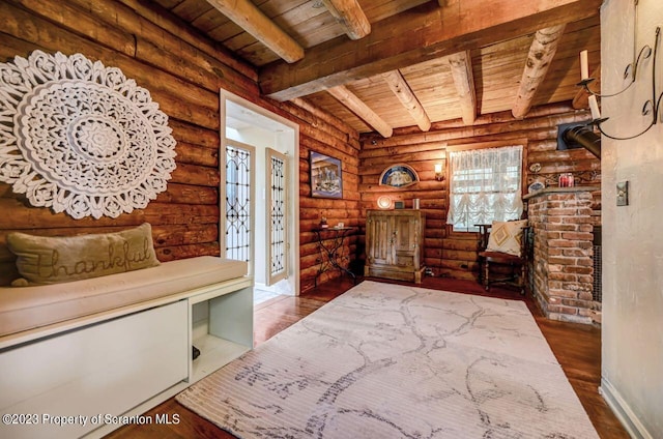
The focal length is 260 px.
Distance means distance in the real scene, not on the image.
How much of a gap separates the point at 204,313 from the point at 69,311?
3.74ft

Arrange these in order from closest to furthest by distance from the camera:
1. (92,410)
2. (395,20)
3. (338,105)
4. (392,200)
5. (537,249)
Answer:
(92,410) → (395,20) → (537,249) → (338,105) → (392,200)

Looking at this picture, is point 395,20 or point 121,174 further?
point 395,20

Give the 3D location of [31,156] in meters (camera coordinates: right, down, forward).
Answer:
(-1.68, -0.35, 1.45)

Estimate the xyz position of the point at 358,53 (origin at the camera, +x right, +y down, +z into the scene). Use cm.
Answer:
(25, -149, 232)

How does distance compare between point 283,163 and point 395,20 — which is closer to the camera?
point 395,20

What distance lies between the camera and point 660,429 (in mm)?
1086

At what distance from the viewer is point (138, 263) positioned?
168cm

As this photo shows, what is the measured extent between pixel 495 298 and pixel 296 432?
303cm

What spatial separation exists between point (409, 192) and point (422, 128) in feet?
3.73

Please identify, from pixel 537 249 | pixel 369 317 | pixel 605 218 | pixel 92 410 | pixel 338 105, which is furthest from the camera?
pixel 338 105

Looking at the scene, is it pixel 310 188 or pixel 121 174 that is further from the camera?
pixel 310 188

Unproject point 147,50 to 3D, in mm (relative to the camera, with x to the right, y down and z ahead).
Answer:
(-1381, -1272, 1947)

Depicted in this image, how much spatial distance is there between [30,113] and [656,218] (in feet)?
10.5

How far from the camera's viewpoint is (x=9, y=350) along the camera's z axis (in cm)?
100

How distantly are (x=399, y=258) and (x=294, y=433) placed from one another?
3.30 m

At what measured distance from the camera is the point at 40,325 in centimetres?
109

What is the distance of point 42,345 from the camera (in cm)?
108

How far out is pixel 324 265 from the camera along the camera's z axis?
4.27 m

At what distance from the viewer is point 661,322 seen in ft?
3.60

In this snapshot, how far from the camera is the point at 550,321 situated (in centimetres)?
263

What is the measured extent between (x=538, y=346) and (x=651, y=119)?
5.77 feet

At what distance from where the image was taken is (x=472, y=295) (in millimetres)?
3438
